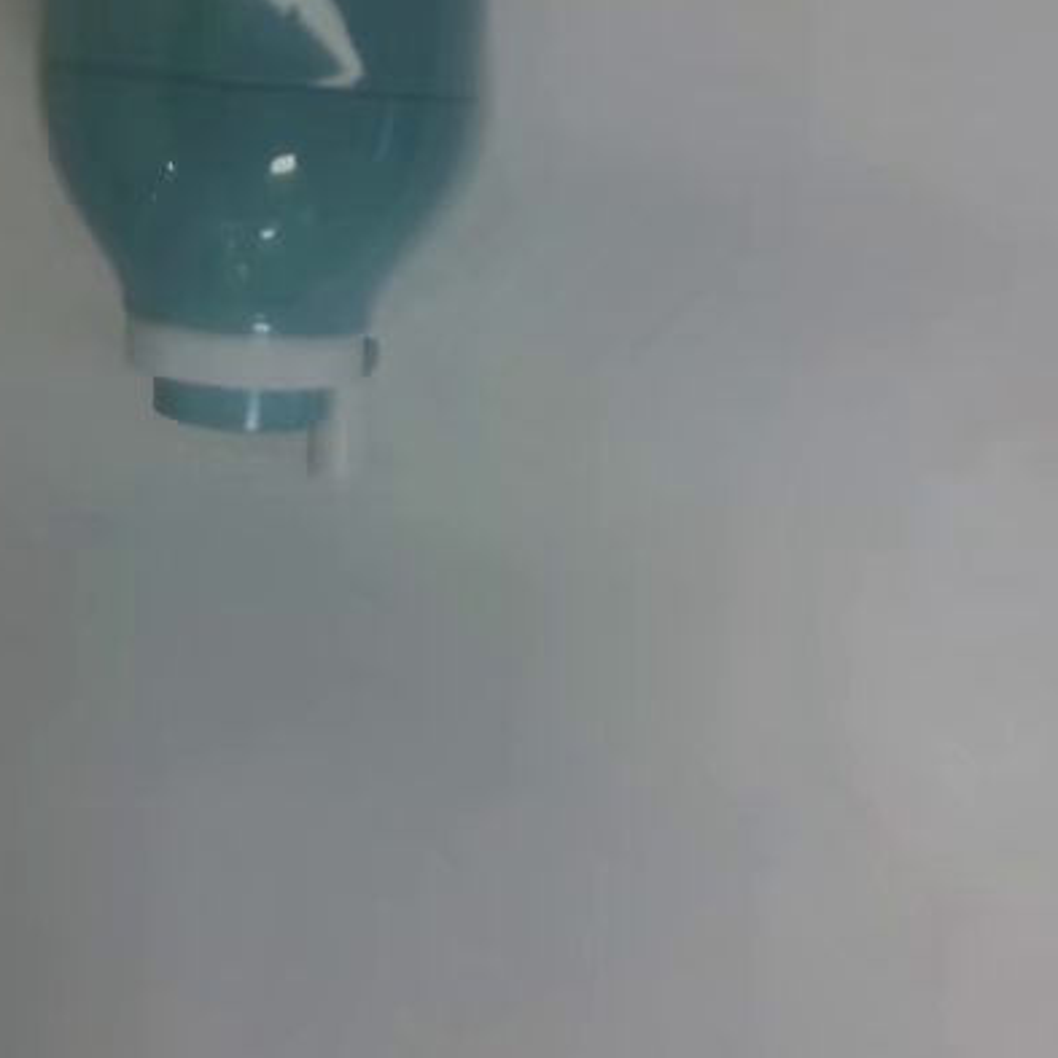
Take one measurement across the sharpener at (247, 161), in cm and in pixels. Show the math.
True span ≈ 5.7 cm
Edge pixels: (51, 156), (460, 168)
Span in the image = √((460 - 51)² + (168 - 156)²) = 409 px
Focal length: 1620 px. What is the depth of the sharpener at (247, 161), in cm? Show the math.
Distance = focal length × true span / span in the image = 1620 × 5.7 / 409 = 22.6 cm
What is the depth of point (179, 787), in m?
0.327
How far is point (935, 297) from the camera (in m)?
0.299
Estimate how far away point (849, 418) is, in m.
0.304
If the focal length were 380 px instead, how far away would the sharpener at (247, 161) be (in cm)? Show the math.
Distance = focal length × true span / span in the image = 380 × 5.7 / 409 = 5.3 cm
